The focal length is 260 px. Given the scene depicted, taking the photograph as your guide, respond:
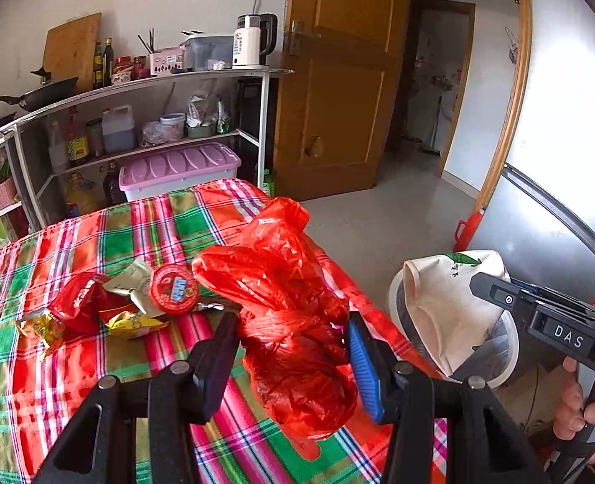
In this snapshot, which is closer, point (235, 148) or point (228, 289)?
point (228, 289)

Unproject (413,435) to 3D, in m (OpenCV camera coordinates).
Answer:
(0.029, 0.047, 0.045)

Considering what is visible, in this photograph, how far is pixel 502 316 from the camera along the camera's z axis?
1.039 ft

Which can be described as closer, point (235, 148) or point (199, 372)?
point (199, 372)

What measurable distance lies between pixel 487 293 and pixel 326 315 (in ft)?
0.425

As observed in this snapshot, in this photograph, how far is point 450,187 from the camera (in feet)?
7.045

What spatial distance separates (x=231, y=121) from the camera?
1.226 metres

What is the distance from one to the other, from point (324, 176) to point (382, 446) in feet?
4.633

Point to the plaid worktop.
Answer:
(85, 382)

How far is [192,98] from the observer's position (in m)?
0.909

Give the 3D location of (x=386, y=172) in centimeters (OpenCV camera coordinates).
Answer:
(77.7, -60.3, 209.5)

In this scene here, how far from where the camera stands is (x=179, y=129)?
3.427ft

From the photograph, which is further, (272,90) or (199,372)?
(272,90)

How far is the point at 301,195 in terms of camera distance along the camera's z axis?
1.437 m

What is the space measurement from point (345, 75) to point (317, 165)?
20.72 inches

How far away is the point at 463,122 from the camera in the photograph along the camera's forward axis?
1.890 m

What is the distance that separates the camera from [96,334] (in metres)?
0.182

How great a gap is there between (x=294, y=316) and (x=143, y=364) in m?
0.164
